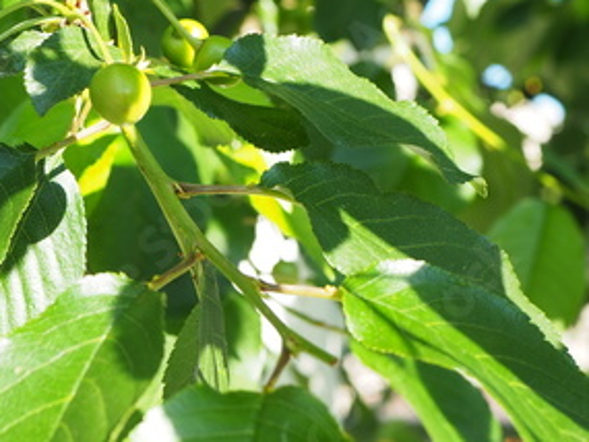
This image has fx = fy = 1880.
(1) The green leaf at pixel (15, 283) and the cluster of green cherries at pixel (106, 85): distance (inches)?
Solution: 1.8 in
(2) Work out how far pixel (32, 219) is from the thin brown stem at pixel (228, 191). Give it in inches.
Solution: 1.5 in
(3) Is the thin brown stem at pixel (228, 191) less than 30 in out from the lens? (Y/N)
Solution: Y
(4) From the camera, how far is the cluster of green cherries at pixel (106, 85) (inches)?
Solution: 13.1 in
(5) What's the range from the camera to the green leaf at pixel (15, 283) (inches)?
Solution: 13.8 in
(6) how far is it pixel (25, 174) to pixel (406, 273)
Give it in inches.
Solution: 2.8 in
(7) Looking at this photo, what's the depth of pixel (406, 273) (inches)?
Solution: 13.2 in
